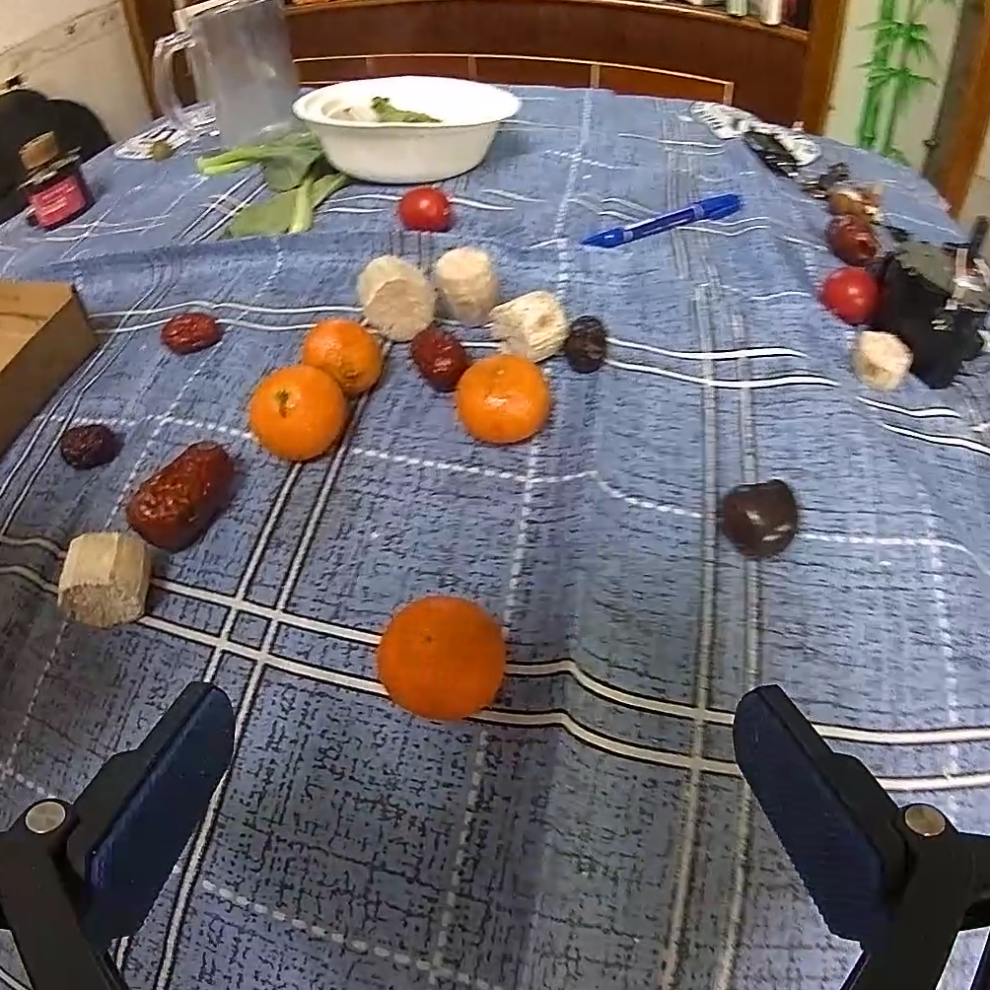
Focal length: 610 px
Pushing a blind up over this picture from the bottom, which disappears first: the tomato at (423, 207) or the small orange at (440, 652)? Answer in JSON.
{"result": "the small orange"}
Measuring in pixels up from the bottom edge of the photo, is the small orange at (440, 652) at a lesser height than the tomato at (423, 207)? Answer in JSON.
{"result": "yes"}
